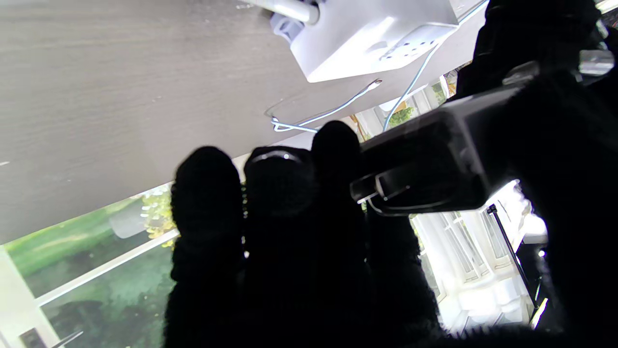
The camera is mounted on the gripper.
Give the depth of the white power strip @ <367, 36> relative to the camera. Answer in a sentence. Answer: The camera is separated from the white power strip @ <367, 36> by 116 mm.
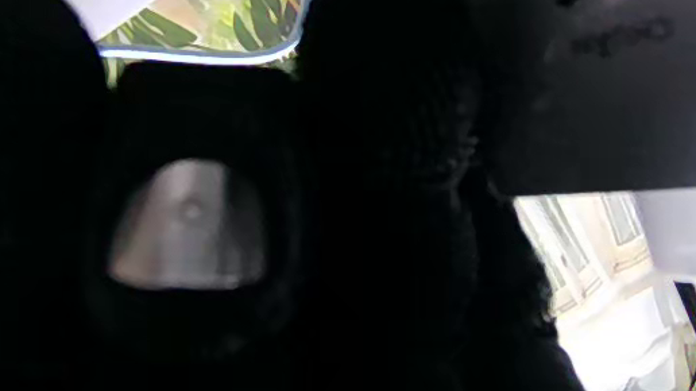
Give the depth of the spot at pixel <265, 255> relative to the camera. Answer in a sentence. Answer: The camera is separated from the spot at pixel <265, 255> by 80 mm.
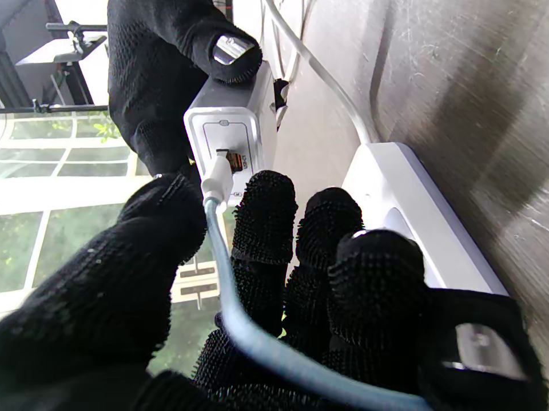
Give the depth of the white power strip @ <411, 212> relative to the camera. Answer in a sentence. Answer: The camera is separated from the white power strip @ <411, 212> by 129 mm.
